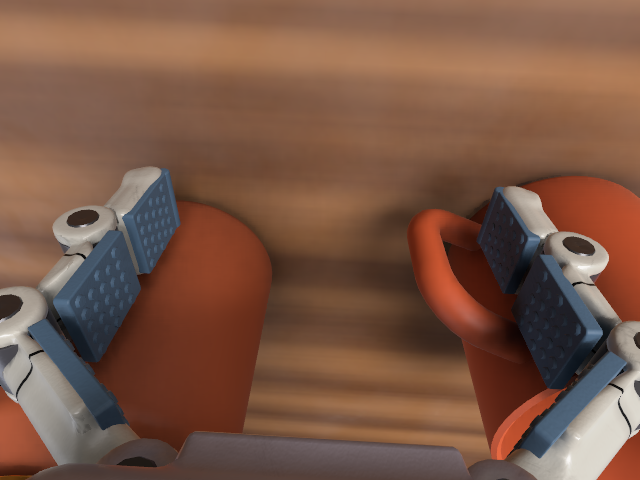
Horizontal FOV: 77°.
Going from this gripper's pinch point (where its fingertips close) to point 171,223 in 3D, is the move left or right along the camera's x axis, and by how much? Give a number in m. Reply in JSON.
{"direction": "left", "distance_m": 0.053}

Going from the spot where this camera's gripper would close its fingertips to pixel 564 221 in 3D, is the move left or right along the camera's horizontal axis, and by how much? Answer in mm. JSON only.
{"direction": "right", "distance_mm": 80}

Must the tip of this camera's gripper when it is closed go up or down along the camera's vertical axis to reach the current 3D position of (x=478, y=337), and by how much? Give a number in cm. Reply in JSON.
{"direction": "down", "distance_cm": 3.9}

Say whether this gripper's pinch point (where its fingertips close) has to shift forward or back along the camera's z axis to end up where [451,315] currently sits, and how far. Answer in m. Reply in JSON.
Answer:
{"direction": "back", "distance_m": 0.029}

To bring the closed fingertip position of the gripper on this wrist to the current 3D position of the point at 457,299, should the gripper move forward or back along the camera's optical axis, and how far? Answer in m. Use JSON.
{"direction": "back", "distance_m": 0.029}

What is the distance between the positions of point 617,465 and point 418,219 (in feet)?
0.398

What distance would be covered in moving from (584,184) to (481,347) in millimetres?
85

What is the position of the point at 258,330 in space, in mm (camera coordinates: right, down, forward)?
(-25, 36, 162)

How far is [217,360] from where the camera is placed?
0.128m

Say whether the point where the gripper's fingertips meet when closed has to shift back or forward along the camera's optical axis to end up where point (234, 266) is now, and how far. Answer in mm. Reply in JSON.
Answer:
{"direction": "forward", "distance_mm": 19}

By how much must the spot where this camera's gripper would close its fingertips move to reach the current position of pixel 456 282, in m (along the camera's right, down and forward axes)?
(0.035, 0.024, -0.025)

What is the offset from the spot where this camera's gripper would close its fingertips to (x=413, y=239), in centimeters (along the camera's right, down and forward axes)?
(2.7, 1.2, -0.9)

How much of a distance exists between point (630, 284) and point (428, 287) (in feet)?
0.180

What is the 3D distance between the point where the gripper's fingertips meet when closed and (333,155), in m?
0.031

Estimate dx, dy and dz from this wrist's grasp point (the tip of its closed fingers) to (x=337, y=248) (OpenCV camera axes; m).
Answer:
(0.005, 0.016, 0.051)

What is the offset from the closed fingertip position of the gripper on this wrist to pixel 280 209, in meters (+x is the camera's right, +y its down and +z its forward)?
(-0.021, -0.001, 0.039)

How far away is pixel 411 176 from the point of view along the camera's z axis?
16.6 centimetres

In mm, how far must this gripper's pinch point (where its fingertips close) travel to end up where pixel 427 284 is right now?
44

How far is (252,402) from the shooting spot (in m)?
0.278

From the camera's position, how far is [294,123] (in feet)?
0.506
